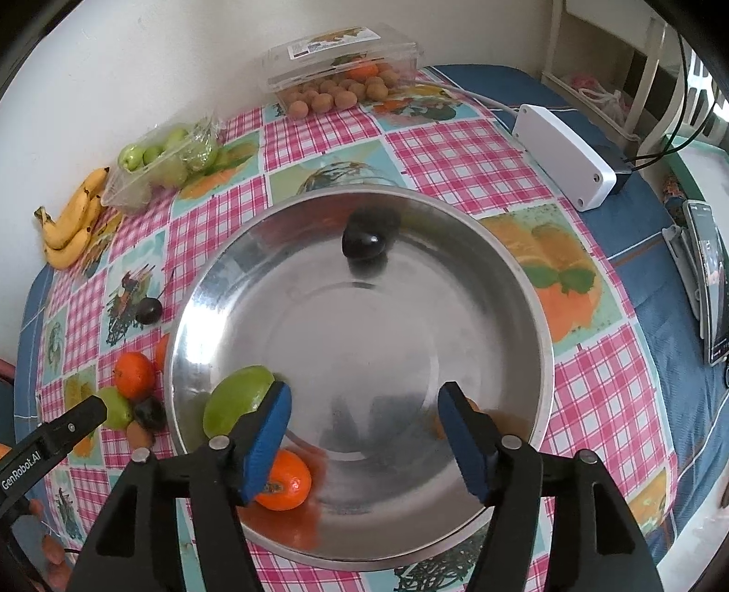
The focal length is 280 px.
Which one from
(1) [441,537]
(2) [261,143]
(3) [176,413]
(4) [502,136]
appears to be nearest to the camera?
(1) [441,537]

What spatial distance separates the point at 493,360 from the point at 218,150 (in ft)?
1.21

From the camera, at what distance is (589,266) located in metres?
0.17

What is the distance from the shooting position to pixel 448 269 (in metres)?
0.18

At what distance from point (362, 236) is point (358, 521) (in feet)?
0.58

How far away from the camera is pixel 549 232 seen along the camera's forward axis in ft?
0.63

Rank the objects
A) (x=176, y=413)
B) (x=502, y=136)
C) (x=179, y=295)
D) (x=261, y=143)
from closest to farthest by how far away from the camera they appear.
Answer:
1. (x=176, y=413)
2. (x=179, y=295)
3. (x=502, y=136)
4. (x=261, y=143)

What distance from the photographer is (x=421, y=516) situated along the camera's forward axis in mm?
118

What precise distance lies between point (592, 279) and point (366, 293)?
180mm

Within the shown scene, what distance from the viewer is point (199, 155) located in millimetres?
259

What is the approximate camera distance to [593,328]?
0.507 feet

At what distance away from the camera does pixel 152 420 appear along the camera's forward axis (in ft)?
0.51

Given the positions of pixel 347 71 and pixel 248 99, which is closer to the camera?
pixel 347 71

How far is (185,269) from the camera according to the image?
8.96 inches

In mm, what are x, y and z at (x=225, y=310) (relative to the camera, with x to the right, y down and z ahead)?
(-102, 9, 190)

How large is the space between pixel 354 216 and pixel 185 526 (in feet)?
0.91

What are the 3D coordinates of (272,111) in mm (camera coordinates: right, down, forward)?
(-131, -269, 330)

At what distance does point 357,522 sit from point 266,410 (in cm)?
10.3

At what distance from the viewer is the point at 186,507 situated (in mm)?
139

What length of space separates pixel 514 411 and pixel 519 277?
7.5 cm

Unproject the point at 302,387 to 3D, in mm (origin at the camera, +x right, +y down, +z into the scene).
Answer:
(-39, 58, 170)

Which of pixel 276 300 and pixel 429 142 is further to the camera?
pixel 429 142
